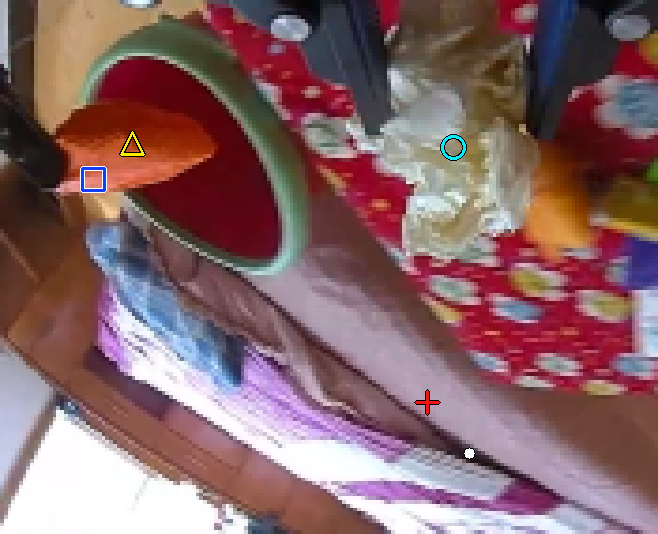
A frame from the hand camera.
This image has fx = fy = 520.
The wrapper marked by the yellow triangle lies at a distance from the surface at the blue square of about 0.029 m.
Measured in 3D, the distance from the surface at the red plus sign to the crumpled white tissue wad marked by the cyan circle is 0.893 m.
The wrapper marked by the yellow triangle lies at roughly 0.233 m from the camera.
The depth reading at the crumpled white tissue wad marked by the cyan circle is 0.098 m.
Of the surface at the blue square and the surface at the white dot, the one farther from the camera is the surface at the white dot.
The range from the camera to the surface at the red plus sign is 0.931 m.
